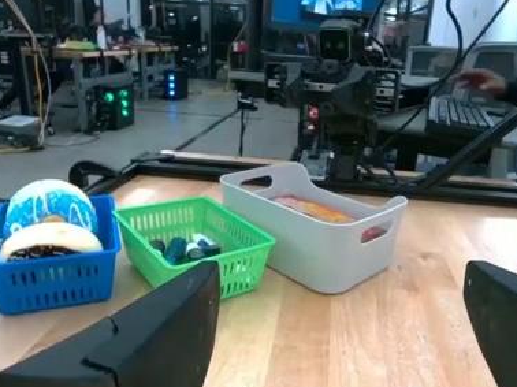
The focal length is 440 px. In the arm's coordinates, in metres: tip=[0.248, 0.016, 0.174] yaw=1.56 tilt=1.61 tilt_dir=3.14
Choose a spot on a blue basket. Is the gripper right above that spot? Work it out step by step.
Blue basket: at (33, 285)
Spot straight below the gripper: below the picture
Error right in the picture ≈ -0.233 m
Error up in the picture ≈ 0.236 m
Picture right, in the arm's axes = (cos(yaw), sin(yaw)) = (cos(1.56), sin(1.56)) = (0.011, 1.000)
Picture up, in the arm's axes = (-sin(yaw), cos(yaw)) = (-1.000, 0.011)
Move = error right · picture right + error up · picture up = -0.233 · (0.011, 1.000) + 0.236 · (-1.000, 0.011) = (-0.239, -0.230) m
Goal = tip + move = (0.248, 0.016) + (-0.239, -0.230) = (0.009, -0.214) m
Distance to move = √((-0.239)² + (-0.230)²) = 0.332 m
Lined up (within 0.02 m)? 0.332 ≥ 0.02, so no
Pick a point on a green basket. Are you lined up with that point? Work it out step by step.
Green basket: at (185, 216)
Spot straight below the gripper: below the picture
Error right in the picture ≈ -0.143 m
Error up in the picture ≈ 0.394 m
Picture right, in the arm's axes = (cos(yaw), sin(yaw)) = (cos(1.56), sin(1.56)) = (0.011, 1.000)
Picture up, in the arm's axes = (-sin(yaw), cos(yaw)) = (-1.000, 0.011)
Move = error right · picture right + error up · picture up = -0.143 · (0.011, 1.000) + 0.394 · (-1.000, 0.011) = (-0.396, -0.139) m
Goal = tip + move = (0.248, 0.016) + (-0.396, -0.139) = (-0.148, -0.123) m
Distance to move = √((-0.396)² + (-0.139)²) = 0.420 m
Lined up (within 0.02 m)? 0.420 ≥ 0.02, so no
